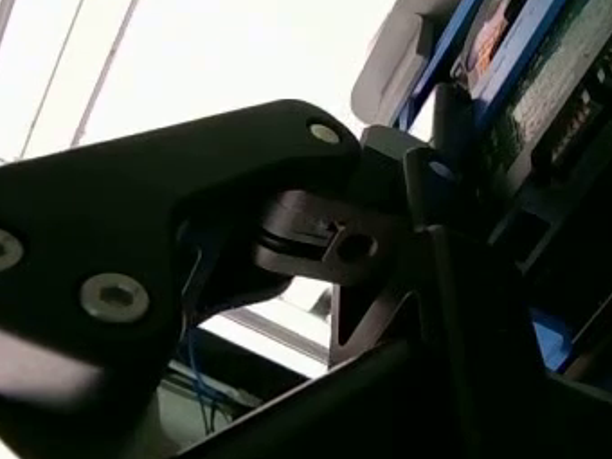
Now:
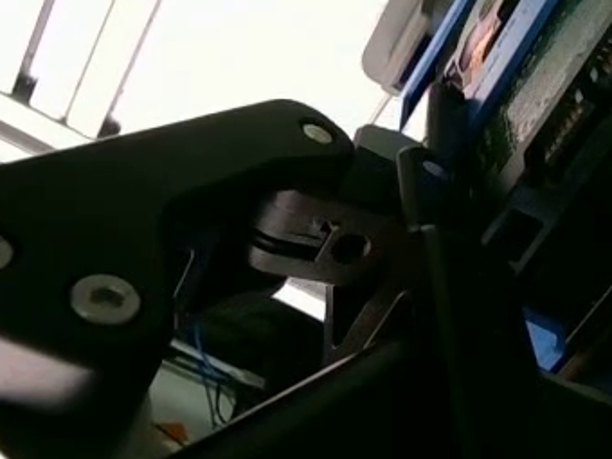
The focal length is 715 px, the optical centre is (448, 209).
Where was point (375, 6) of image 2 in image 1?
[369, 34]
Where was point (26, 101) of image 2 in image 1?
out of view
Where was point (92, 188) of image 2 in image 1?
on the gripper
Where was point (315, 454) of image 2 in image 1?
on the gripper
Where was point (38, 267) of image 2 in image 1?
on the gripper
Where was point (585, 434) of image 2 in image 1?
on the gripper
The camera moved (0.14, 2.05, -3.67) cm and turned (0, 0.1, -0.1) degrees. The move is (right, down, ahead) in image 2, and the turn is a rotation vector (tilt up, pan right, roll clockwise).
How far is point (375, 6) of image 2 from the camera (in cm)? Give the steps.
Match in image 1: (369, 34)
Lens distortion: small
Without the rotation = (369, 34) rotated by (0, -0.1, 0.1) degrees = (368, 34)
Shift in y = 34 - 6 = 28 px
Pixels from centre = 34 - 209 = -175 px
Depth = (focal length * move down - pixels from centre * move ahead) / shift = (715 * 2.05 - (-175) * (-3.67)) / 28 = (1465.75 - 642.25) / 28 = 823.5 / 28 = 29.4 cm
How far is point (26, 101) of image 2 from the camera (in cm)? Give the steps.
Match in image 1: out of view, so can't triangulate
Depth ~ 32.0 cm
